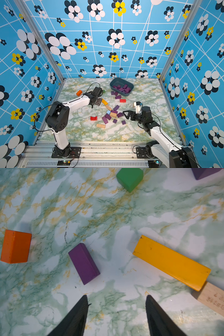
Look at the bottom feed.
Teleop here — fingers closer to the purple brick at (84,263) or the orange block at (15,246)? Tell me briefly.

The nearer one: the purple brick.

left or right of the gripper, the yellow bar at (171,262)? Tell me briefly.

Right, no doubt.

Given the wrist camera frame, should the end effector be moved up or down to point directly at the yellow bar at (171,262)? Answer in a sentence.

The gripper should go up.

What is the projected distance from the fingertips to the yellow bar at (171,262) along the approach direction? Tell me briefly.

Roughly 3.8 cm.

